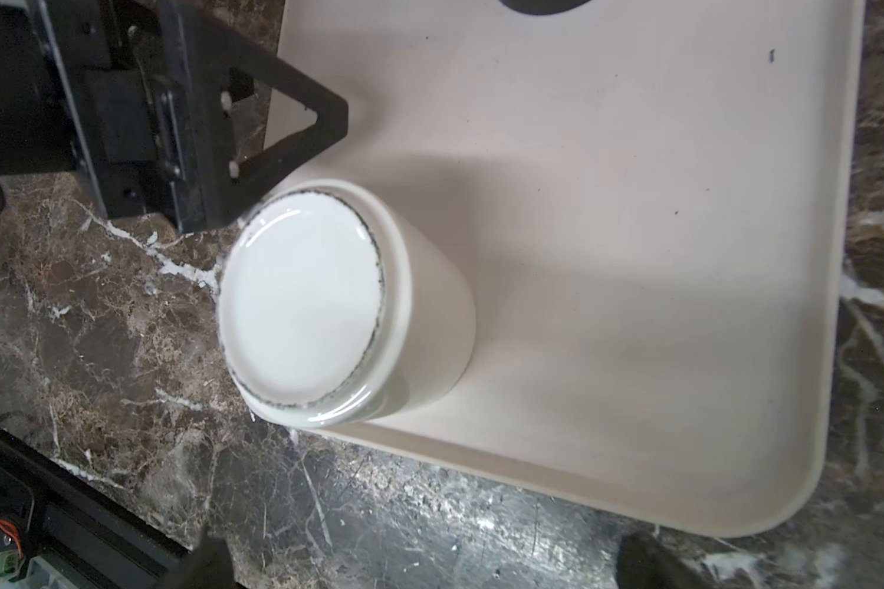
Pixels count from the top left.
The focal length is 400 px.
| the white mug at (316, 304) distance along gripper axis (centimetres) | 5.4 |
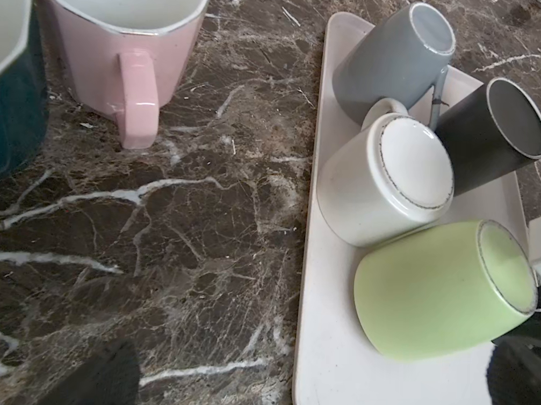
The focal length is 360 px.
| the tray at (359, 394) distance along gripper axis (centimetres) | 10.1 |
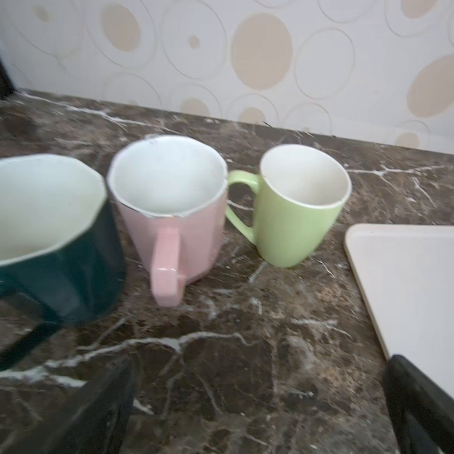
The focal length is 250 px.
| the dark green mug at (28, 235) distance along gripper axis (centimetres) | 10.8 |
